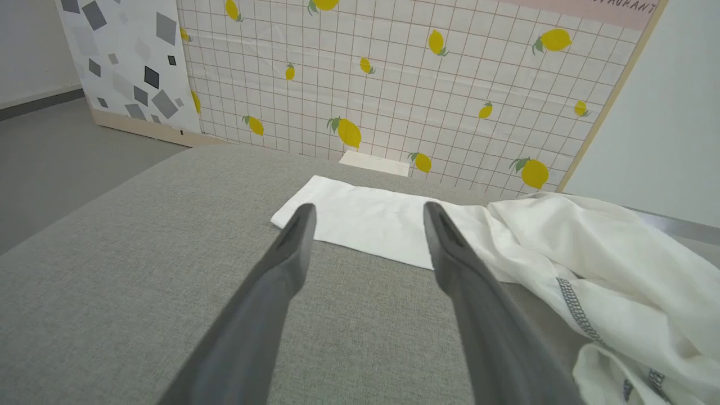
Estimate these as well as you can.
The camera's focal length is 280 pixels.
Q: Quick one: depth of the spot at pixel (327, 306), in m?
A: 0.202 meters
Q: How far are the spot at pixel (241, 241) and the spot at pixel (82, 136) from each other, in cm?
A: 142.2 centimeters
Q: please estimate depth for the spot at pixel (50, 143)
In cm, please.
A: 107.7 centimeters
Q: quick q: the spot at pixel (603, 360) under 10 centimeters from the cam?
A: No
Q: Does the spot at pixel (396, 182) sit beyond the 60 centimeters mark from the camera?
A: No
